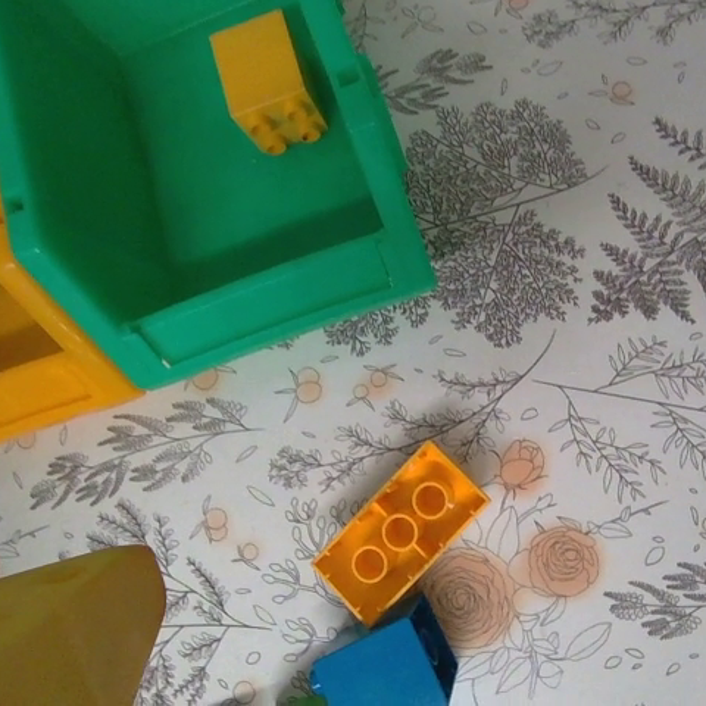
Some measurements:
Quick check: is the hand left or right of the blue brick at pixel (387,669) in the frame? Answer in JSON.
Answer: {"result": "right"}
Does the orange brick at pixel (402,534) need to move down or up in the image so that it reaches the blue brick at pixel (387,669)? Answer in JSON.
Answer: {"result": "down"}
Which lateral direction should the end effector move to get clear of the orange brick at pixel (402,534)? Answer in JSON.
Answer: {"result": "right"}
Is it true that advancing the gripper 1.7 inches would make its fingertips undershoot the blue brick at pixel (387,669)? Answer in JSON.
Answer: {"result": true}
